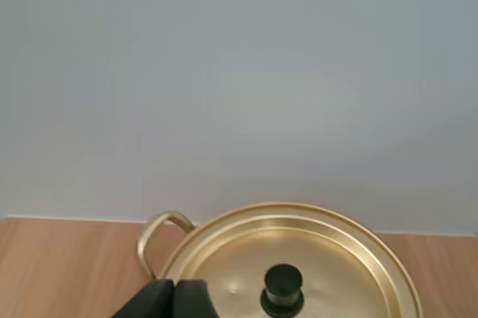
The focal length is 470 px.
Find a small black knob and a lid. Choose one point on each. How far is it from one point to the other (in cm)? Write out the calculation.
Small black knob: pixel (283, 295), depth ~ 28.1 cm
Lid: pixel (314, 299), depth ~ 30.3 cm
Difference across the image ~ 2.4 cm
Depth difference = 30.3 - 28.1 = 2.2 cm
Straight-line distance = sqrt(difference across the image**2 + depth difference**2) = sqrt(2.4**2 + 2.2**2) = 3.3 cm
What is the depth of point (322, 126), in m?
0.350
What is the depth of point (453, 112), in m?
0.331
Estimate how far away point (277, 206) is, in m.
0.361
